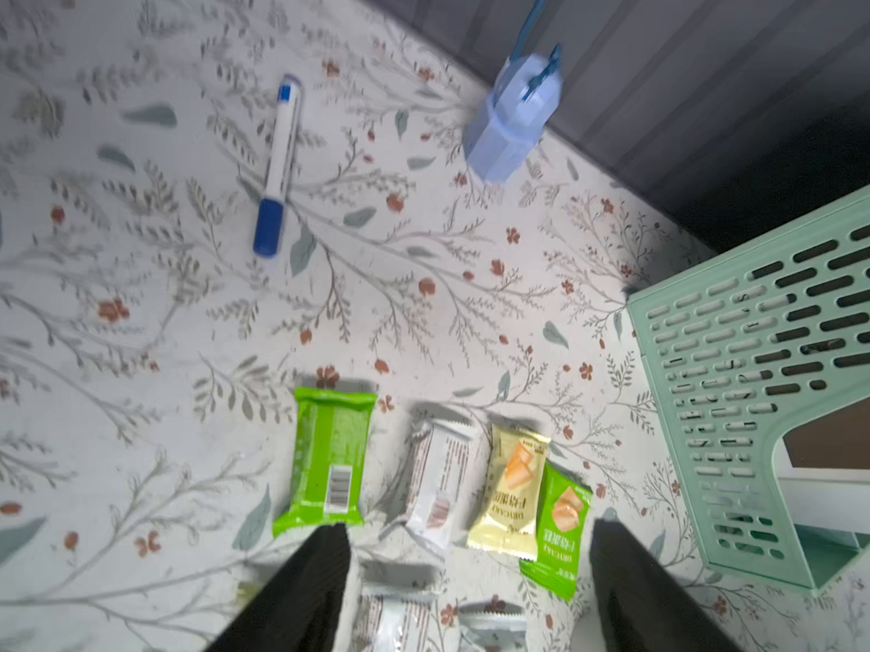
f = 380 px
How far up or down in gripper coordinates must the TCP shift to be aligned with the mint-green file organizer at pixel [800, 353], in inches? Down: 2.1 in
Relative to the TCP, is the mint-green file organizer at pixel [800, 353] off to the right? Yes
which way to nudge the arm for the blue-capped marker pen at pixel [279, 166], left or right Left
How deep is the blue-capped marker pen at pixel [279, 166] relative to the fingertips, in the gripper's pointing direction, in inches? Approx. 9.3 in
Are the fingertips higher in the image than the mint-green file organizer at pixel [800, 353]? No
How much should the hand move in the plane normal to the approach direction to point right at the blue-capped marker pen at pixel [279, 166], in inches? Left: 5.3 in, up: 2.4 in
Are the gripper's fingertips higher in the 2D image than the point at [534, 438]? No
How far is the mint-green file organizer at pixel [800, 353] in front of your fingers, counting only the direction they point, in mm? Approx. 179 mm
